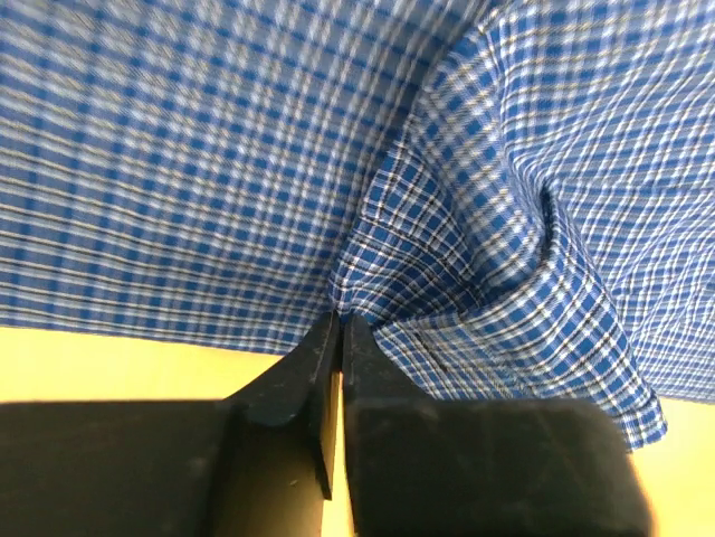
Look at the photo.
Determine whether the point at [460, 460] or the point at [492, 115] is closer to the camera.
the point at [460, 460]
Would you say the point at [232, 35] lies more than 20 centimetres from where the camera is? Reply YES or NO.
NO
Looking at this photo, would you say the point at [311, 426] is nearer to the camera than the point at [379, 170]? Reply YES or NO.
YES
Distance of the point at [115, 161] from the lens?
approx. 12.1 centimetres
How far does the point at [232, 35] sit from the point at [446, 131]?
approx. 6.3 centimetres
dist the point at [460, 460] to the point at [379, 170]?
approx. 11.2 centimetres
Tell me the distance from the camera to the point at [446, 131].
approx. 12.3 centimetres
